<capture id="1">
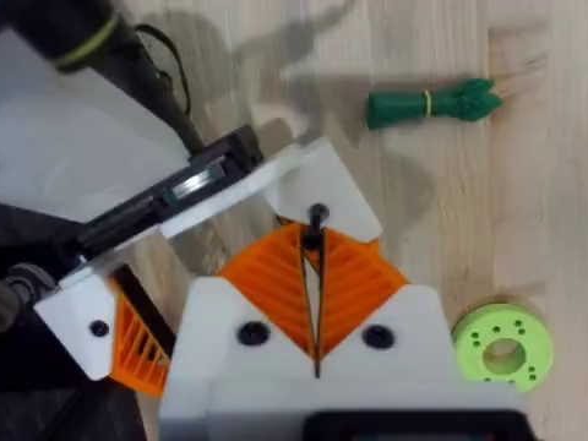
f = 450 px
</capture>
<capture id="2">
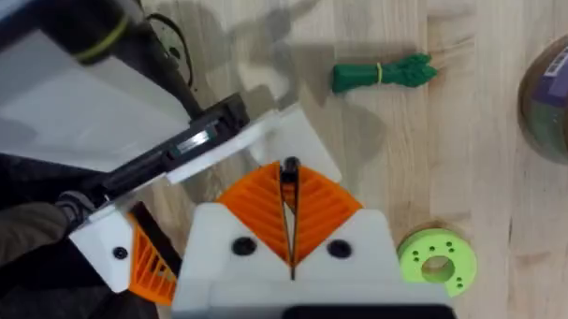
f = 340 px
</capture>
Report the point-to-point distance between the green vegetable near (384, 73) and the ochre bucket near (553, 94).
Just about 143 mm.
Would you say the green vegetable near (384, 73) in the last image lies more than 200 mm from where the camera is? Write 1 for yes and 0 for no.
1
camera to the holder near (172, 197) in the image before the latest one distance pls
202 mm or so.
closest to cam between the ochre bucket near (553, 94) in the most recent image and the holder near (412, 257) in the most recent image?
Pretty sure it's the ochre bucket.
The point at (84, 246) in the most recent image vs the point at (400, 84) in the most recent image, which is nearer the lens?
The point at (84, 246) in the most recent image, it seems.
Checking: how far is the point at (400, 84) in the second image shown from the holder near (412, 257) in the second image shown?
Roughly 197 mm in a straight line.
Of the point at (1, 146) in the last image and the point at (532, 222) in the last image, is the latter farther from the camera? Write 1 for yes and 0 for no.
1
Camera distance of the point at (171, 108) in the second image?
Maybe 180 mm.
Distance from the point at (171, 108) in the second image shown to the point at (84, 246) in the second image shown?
I get 121 mm.
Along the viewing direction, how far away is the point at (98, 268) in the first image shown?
It's about 236 mm away.
